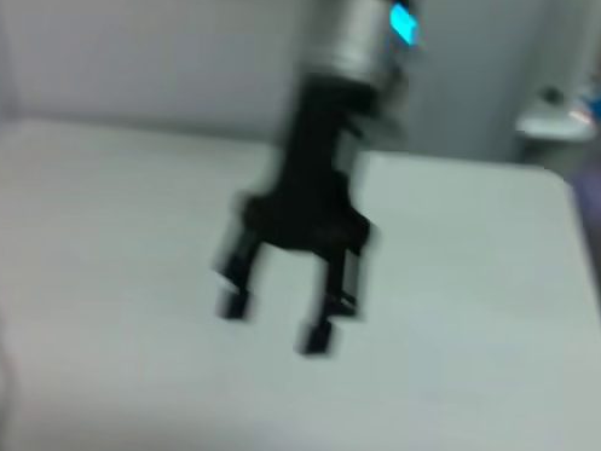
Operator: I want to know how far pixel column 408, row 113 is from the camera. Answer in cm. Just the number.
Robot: 78.4
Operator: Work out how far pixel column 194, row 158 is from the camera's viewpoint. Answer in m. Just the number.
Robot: 0.749
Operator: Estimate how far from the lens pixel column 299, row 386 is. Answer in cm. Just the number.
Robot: 51.5
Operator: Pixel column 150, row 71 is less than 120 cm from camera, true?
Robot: yep
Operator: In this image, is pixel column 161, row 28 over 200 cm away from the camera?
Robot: nope
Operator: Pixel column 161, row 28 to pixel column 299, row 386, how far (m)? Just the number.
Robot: 0.398
